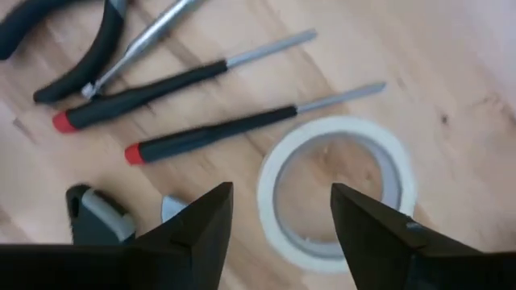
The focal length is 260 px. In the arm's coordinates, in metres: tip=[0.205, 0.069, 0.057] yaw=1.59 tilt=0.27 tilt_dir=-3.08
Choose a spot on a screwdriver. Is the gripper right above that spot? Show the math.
Screwdriver: pixel (167, 146)
Spot straight below the gripper: (277, 170)
Gap right in the picture: about -0.067 m
Gap up in the picture: about 0.013 m
Picture right, in the arm's axes = (cos(yaw), sin(yaw)) = (cos(1.59), sin(1.59)) = (-0.019, 1.000)
Picture up, in the arm's axes = (-sin(yaw), cos(yaw)) = (-1.000, -0.019)
Move = gap right * picture right + gap up * picture up = -0.067 * (-0.019, 1.000) + 0.013 * (-1.000, -0.019) = (-0.012, -0.067) m
Target = tip + move = (0.205, 0.069) + (-0.012, -0.067) = (0.193, 0.002) m
Distance to move = sqrt((-0.012)^2 + (-0.067)^2) = 0.068 m
Lined up (within 0.02 m)? 0.068 >= 0.02, so no
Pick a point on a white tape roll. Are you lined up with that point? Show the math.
White tape roll: pixel (316, 256)
Spot straight below the gripper: (277, 170)
Gap right in the picture: about 0.026 m
Gap up in the picture: about -0.057 m
Picture right, in the arm's axes = (cos(yaw), sin(yaw)) = (cos(1.59), sin(1.59)) = (-0.019, 1.000)
Picture up, in the arm's axes = (-sin(yaw), cos(yaw)) = (-1.000, -0.019)
Move = gap right * picture right + gap up * picture up = 0.026 * (-0.019, 1.000) + (-0.057) * (-1.000, -0.019) = (0.057, 0.027) m
Target = tip + move = (0.205, 0.069) + (0.057, 0.027) = (0.262, 0.096) m
Distance to move = sqrt(0.057^2 + 0.027^2) = 0.063 m
Lined up (within 0.02 m)? 0.063 >= 0.02, so no
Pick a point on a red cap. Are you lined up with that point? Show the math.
Red cap: pixel (63, 126)
Spot straight below the gripper: (277, 170)
Gap right in the picture: about -0.128 m
Gap up in the picture: about 0.025 m
Picture right, in the arm's axes = (cos(yaw), sin(yaw)) = (cos(1.59), sin(1.59)) = (-0.019, 1.000)
Picture up, in the arm's axes = (-sin(yaw), cos(yaw)) = (-1.000, -0.019)
Move = gap right * picture right + gap up * picture up = -0.128 * (-0.019, 1.000) + 0.025 * (-1.000, -0.019) = (-0.023, -0.128) m
Target = tip + move = (0.205, 0.069) + (-0.023, -0.128) = (0.182, -0.059) m
Distance to move = sqrt((-0.023)^2 + (-0.128)^2) = 0.130 m
Lined up (within 0.02 m)? 0.130 >= 0.02, so no
